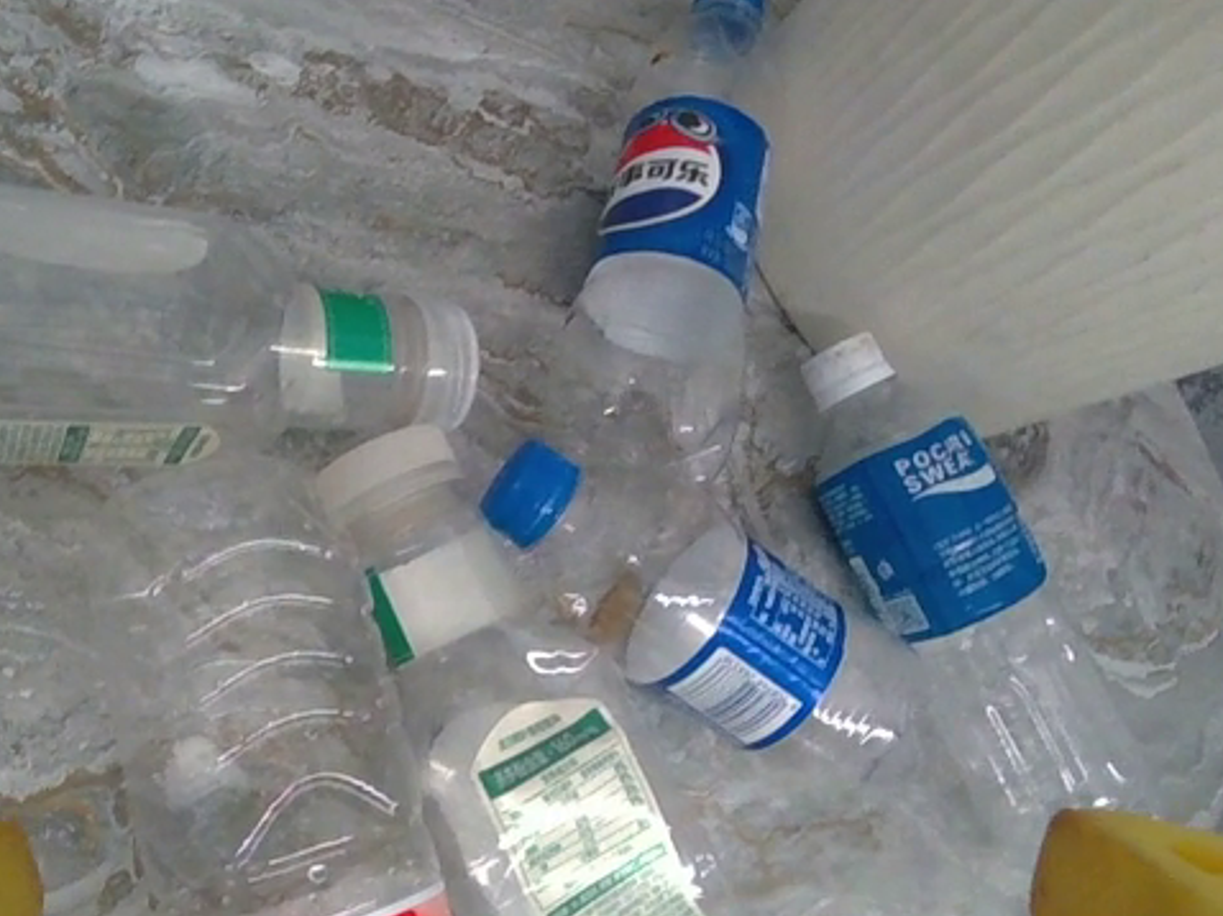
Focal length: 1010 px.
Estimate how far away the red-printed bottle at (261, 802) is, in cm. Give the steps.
Physical span ≈ 6.4 cm
Edges: (136, 830), (416, 769)
Apparent span = √((416 - 136)² + (830 - 769)²) = 287 px
Distance = focal length · physical span / apparent span = 1010 · 6.4 / 287 = 22.5 cm
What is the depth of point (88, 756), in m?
0.25
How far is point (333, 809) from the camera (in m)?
0.22
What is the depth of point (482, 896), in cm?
24.7
